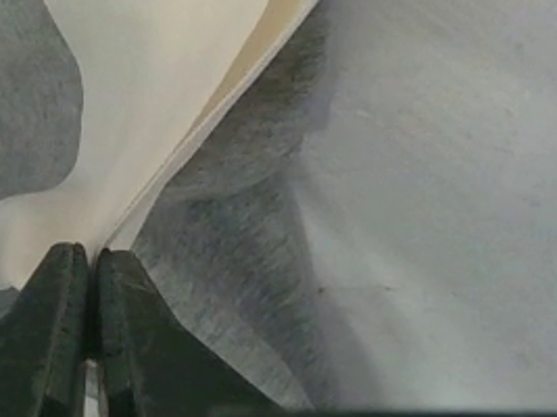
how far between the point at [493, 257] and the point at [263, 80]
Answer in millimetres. Around 65 mm.
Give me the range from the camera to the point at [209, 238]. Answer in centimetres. Around 23.5 cm.
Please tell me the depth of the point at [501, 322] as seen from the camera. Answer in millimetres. Around 222 mm.
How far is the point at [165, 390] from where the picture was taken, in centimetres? Around 8.6 cm.
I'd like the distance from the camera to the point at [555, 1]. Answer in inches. Around 7.3 in.
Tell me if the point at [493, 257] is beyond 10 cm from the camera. Yes.
